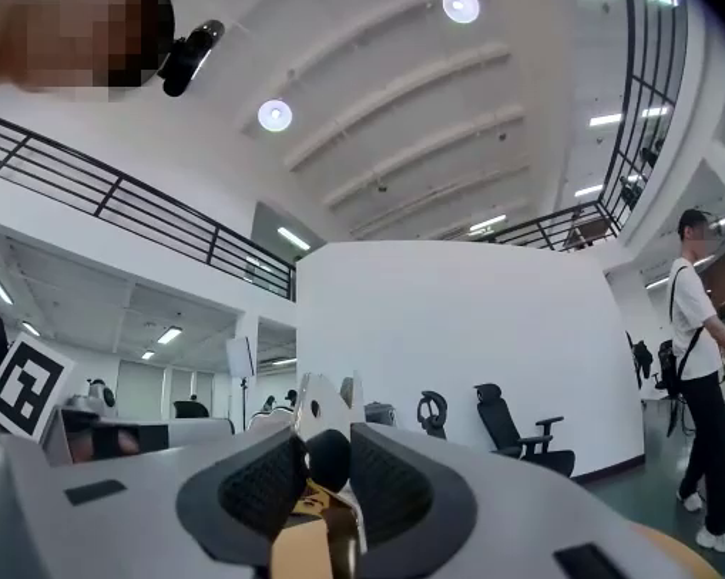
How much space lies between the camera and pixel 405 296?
8.783 feet

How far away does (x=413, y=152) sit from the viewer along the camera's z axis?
4.929m

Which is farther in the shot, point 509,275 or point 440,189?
point 440,189

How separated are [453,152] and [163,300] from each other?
700.1 cm

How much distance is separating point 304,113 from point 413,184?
11.157ft

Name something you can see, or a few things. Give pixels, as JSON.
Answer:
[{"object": "clip", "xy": [322, 411]}]

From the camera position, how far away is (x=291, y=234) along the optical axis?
16.815 feet

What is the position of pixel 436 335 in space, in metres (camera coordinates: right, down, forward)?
(0.818, 0.486, 2.309)

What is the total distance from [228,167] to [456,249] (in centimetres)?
417.8

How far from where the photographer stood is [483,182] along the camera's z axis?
5852 mm

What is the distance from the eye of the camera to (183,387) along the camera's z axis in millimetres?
4724

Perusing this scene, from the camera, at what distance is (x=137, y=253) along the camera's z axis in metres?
1.605

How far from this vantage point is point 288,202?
4624 mm

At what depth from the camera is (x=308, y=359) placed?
292.7 cm

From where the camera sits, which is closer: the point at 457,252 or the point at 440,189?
the point at 457,252

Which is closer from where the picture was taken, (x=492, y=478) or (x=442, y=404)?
(x=492, y=478)

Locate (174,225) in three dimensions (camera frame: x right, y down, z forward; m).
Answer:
(-2.499, -0.951, 2.258)

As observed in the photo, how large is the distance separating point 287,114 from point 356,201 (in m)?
3.571
